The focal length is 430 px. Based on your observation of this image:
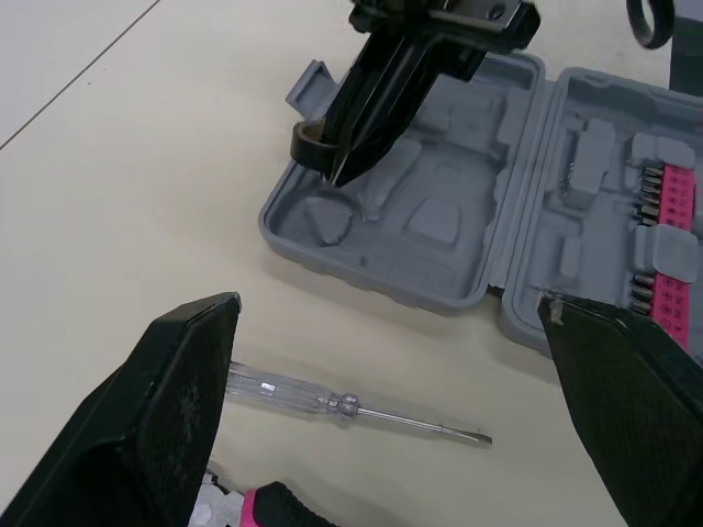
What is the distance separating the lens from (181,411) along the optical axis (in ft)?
0.224

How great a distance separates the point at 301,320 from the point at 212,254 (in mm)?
62

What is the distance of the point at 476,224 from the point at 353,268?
76 mm

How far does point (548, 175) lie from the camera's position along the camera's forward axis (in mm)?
242

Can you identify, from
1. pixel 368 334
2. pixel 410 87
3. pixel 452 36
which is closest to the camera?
pixel 452 36

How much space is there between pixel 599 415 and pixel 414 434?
124mm

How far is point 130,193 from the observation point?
0.253 m

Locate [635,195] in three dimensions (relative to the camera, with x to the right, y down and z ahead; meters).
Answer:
(0.161, -0.039, 0.244)

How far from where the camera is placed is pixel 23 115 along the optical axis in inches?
11.38

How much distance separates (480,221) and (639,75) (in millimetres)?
188

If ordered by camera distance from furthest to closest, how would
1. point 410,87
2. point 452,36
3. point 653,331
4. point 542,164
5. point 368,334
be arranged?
point 542,164, point 368,334, point 410,87, point 452,36, point 653,331

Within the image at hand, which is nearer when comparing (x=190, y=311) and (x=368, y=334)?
(x=190, y=311)

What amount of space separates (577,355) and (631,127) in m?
0.255

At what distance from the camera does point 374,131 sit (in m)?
0.186

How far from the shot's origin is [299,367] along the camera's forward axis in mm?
204

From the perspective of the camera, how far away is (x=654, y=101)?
0.272 meters

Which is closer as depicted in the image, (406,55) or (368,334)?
(406,55)

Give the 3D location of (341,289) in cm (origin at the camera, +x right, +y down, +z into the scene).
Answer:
(-0.6, 1.3, 22.4)

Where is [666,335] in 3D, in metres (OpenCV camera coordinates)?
(0.052, 0.012, 0.071)

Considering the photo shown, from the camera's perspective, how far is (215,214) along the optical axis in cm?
24.5

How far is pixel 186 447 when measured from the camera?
0.071 meters

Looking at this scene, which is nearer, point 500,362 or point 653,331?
point 653,331

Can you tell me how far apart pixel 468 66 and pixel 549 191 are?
0.302ft
